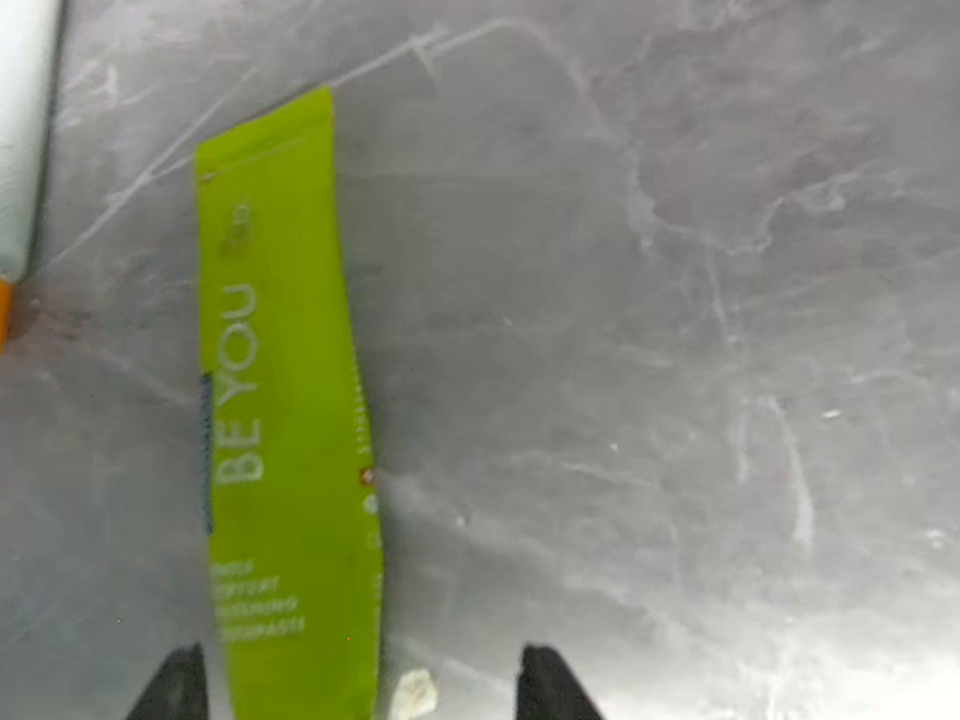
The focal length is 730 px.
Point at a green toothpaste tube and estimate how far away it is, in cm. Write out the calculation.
Pixel: (287, 422)
Edge pixels: (204, 493), (373, 477)
Apparent size = √((373 - 204)² + (493 - 477)²) = 170 px
Actual size ≈ 3.5 cm
Distance from the camera = focal length × actual size / apparent size = 730 × 3.5 / 170 = 15.0 cm
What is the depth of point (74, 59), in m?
0.204
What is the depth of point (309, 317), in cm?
15.6
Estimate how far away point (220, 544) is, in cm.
15.2
